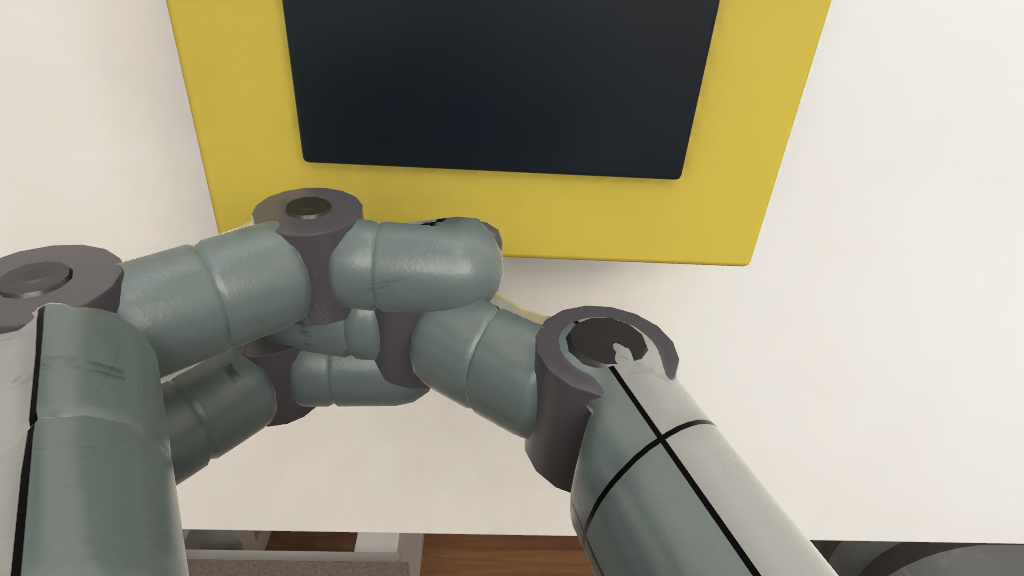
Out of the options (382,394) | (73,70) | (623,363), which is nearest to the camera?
(623,363)

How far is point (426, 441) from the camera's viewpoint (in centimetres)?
29.1

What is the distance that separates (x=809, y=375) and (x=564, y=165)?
0.637 ft

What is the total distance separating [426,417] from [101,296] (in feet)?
0.73

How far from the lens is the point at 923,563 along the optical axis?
1.617 ft

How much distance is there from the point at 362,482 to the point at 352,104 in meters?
0.23

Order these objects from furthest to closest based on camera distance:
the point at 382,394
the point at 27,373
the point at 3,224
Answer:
the point at 3,224, the point at 382,394, the point at 27,373

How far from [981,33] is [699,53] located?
0.450 ft

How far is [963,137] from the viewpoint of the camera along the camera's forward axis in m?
0.21

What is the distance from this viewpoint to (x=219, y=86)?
132 mm

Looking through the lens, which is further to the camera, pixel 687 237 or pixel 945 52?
pixel 945 52

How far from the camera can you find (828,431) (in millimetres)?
293

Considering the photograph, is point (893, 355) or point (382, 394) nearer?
point (382, 394)

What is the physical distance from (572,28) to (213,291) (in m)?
0.09

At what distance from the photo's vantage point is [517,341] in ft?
0.28

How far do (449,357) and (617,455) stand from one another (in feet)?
0.10

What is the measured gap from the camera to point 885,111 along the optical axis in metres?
0.21

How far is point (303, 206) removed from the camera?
0.09 metres

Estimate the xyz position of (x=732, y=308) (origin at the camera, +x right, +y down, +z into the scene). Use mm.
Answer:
(93, 9, 253)

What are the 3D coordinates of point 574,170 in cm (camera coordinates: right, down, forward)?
(1.5, -2.8, 14.1)

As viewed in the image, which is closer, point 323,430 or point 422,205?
point 422,205

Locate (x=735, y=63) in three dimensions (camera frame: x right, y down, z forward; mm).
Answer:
(49, -50, 132)

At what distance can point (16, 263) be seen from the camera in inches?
2.82
